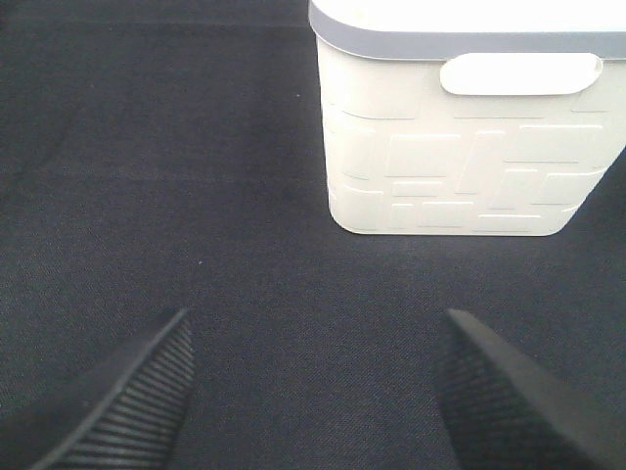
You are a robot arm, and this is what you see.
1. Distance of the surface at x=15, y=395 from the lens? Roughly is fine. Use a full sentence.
The image puts the surface at x=15, y=395 at a depth of 14 inches.
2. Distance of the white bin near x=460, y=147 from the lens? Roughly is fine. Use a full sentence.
The image puts the white bin near x=460, y=147 at a depth of 14 inches.
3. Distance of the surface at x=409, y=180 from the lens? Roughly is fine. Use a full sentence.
The image puts the surface at x=409, y=180 at a depth of 15 inches.
